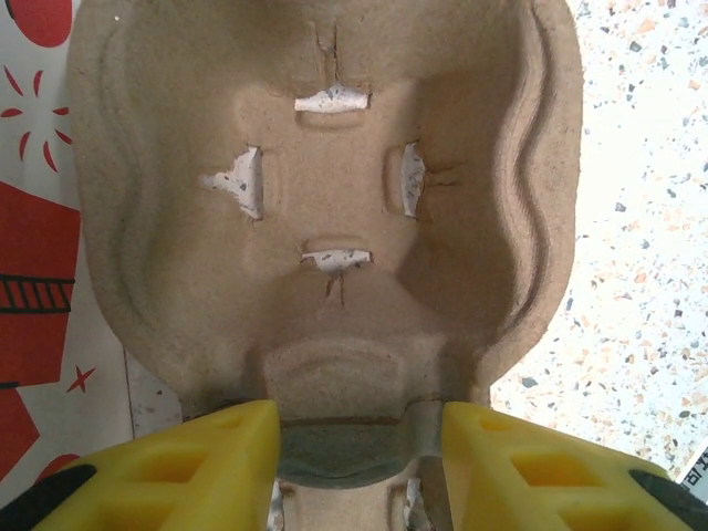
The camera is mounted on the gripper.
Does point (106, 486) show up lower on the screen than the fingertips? yes
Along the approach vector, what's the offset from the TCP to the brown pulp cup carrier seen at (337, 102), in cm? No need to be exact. 7
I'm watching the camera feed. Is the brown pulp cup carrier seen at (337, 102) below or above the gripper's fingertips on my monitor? above
